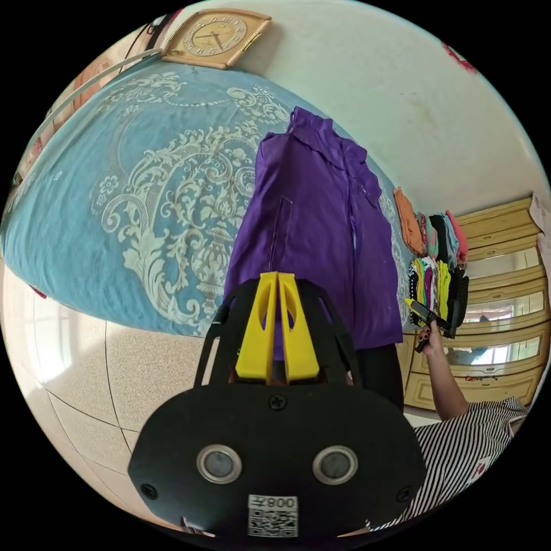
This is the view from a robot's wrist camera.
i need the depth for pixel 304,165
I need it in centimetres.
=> 33.8 cm
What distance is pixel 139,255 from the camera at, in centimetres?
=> 16.2 cm
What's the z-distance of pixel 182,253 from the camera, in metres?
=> 0.194 m
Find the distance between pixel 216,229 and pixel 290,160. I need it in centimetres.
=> 25.3 cm
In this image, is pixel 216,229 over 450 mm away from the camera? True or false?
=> false
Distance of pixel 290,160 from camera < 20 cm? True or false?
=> false
